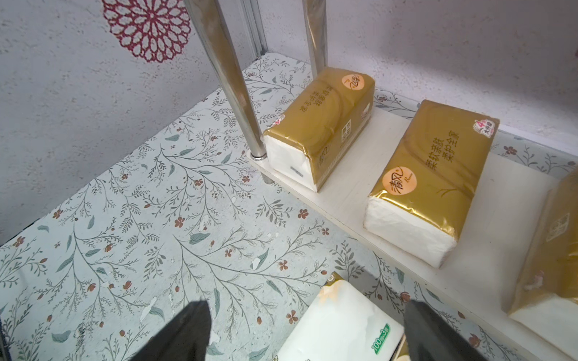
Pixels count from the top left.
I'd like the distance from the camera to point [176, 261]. About 38.6 cm.
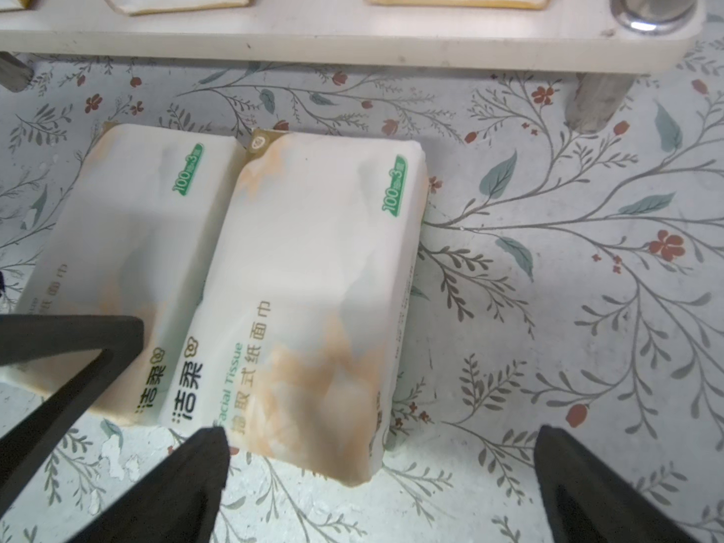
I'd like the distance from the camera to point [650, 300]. About 16.1 cm.
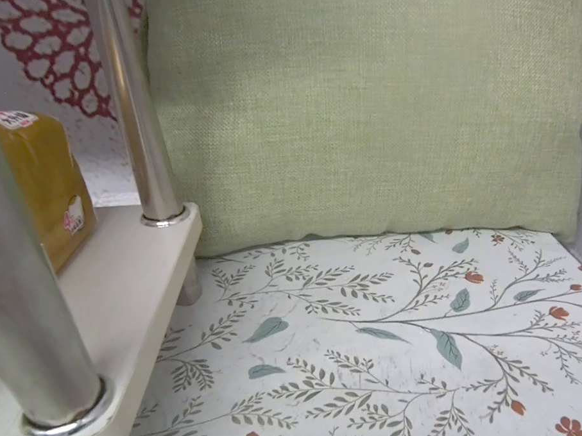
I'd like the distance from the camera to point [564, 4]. About 33.2 cm.
